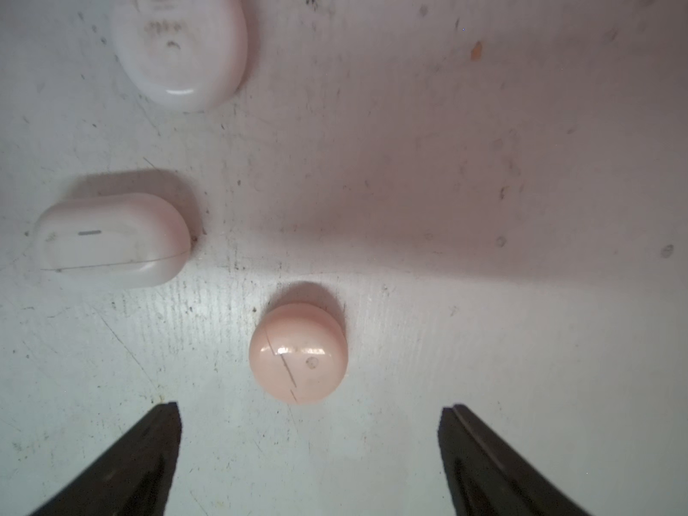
The distance from the camera to the surface at [569, 428] comes out to 0.184 metres.
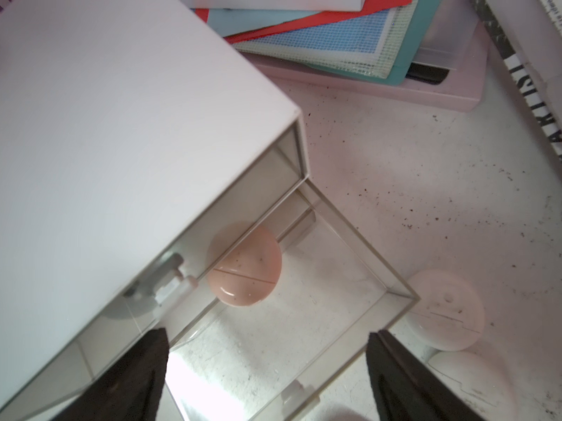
The distance from the camera to the surface at [43, 26] comes out to 0.113 metres.
